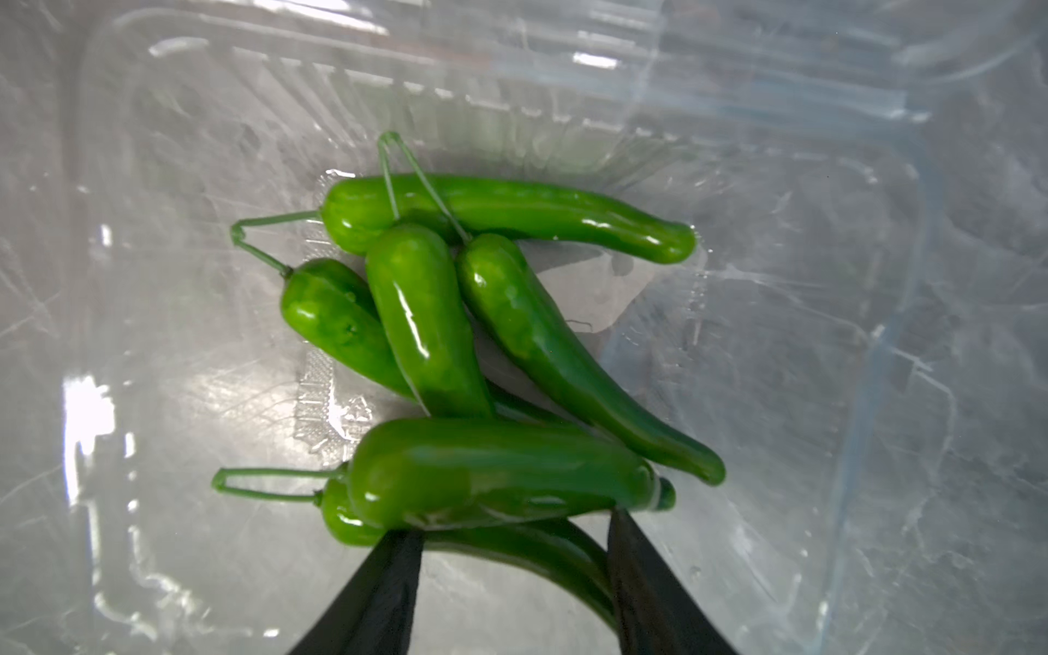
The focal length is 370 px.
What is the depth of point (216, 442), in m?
0.129
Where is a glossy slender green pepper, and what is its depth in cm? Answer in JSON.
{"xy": [511, 303], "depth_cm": 11.0}
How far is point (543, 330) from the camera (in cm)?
11.4
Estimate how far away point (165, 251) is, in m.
0.121
